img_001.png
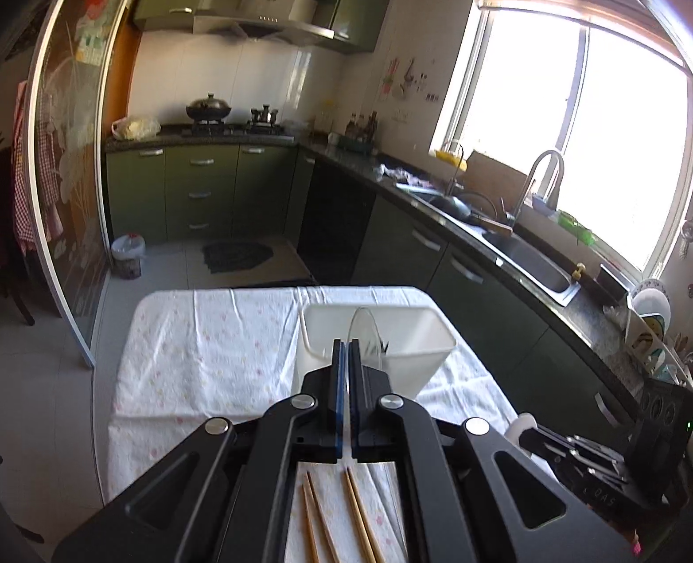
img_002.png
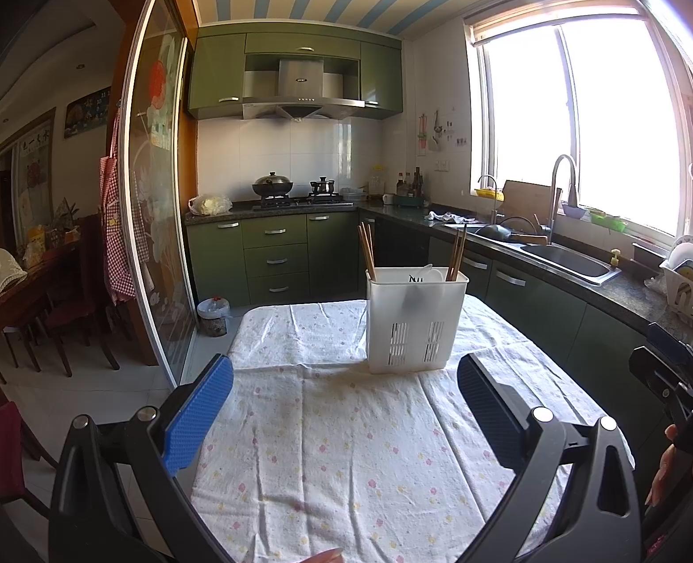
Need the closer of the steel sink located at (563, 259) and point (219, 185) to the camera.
The steel sink located at (563, 259).
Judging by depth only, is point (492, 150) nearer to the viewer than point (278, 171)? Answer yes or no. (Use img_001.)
Yes.
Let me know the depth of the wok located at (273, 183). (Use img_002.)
6.2 feet.
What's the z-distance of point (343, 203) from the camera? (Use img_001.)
4.2 feet.
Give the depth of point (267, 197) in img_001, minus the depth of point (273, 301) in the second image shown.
-1.0 feet.
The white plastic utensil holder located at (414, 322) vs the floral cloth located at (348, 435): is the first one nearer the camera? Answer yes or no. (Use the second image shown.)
No.
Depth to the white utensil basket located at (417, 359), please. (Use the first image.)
0.7 feet.
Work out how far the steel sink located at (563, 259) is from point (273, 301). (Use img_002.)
6.3 feet.
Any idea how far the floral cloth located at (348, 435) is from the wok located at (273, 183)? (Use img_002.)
6.3 feet.
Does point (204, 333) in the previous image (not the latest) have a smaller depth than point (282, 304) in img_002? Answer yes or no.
Yes.
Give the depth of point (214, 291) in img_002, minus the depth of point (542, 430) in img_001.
5.6 feet.
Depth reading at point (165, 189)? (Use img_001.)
4.4 feet.
